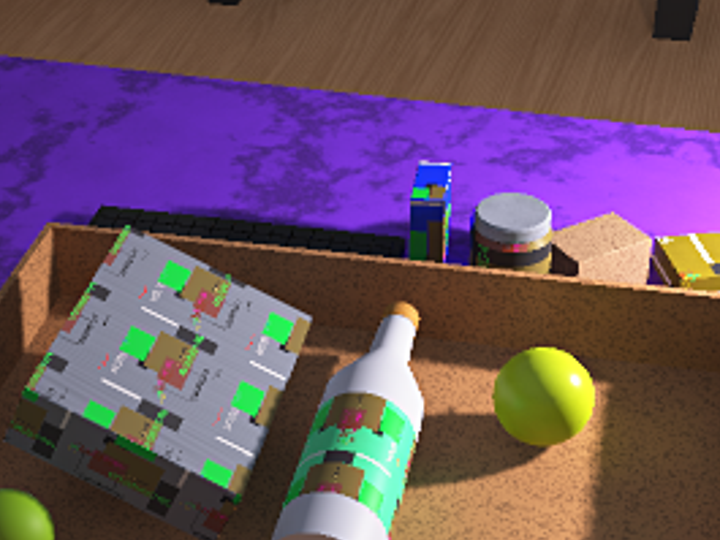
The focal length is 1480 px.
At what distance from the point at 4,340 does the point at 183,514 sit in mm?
259

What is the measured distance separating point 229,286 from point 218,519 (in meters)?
0.22

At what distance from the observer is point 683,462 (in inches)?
44.57

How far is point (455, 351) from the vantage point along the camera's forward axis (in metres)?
1.25

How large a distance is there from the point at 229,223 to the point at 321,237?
0.09 metres

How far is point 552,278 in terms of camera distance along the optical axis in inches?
47.58

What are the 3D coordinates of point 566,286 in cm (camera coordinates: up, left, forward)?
(-1.3, -16.3, 120.7)

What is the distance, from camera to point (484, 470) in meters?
1.12

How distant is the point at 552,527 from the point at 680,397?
188mm

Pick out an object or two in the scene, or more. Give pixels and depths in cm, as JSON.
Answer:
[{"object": "box", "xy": [430, 213], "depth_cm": 130.2}, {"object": "bottle", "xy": [351, 476], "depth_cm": 100.3}]

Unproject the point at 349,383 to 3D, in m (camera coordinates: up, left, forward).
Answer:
(-0.084, 0.008, 1.090)

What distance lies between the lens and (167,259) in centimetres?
117.2

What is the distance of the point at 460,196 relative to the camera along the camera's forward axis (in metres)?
1.46

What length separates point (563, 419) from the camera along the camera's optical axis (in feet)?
3.63

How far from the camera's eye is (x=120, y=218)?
1.40 m
